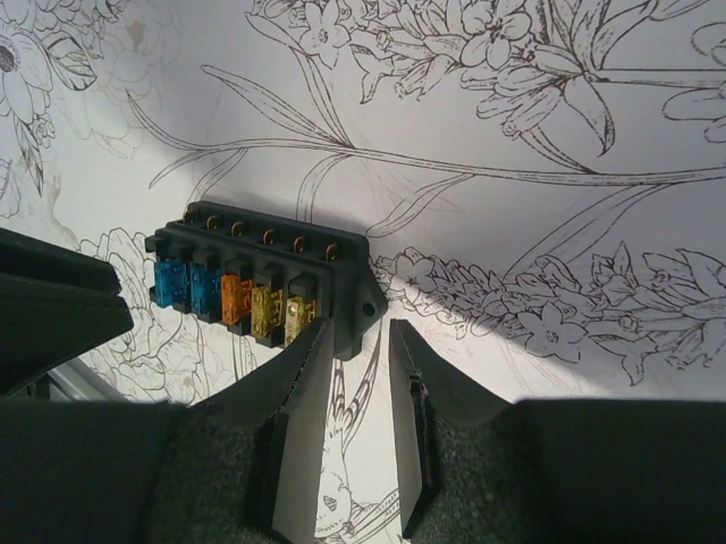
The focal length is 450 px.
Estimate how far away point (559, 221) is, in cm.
13.7
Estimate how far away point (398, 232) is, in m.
0.165
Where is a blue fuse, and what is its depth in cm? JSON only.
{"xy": [170, 272], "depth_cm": 18.5}
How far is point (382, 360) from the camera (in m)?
0.184
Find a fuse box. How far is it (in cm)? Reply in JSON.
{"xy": [253, 272], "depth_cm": 17.5}
